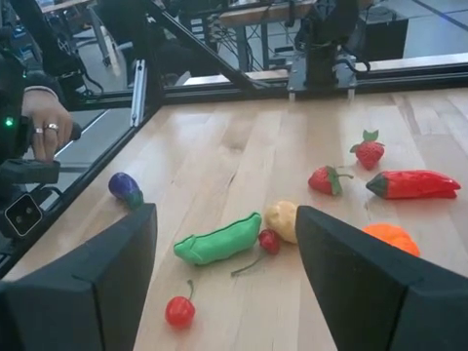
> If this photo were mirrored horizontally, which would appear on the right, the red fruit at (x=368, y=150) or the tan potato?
the tan potato
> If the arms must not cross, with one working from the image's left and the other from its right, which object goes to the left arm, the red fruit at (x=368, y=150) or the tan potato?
the tan potato
